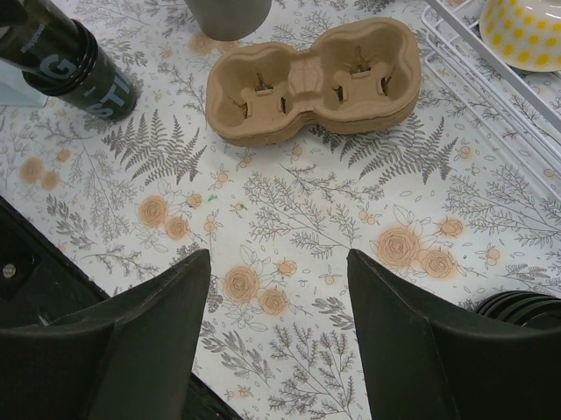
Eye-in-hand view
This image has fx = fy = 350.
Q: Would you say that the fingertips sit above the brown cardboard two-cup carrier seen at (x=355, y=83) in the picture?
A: No.
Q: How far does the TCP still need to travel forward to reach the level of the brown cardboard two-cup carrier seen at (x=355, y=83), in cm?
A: 26.6 centimetres.
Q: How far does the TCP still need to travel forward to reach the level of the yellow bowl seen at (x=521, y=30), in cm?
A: 26.0 centimetres.
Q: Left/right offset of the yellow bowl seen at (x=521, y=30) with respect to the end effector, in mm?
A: 227 millimetres to the right.
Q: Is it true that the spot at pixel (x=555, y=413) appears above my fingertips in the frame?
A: No.
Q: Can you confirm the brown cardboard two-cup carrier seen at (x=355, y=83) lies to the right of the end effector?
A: Yes.
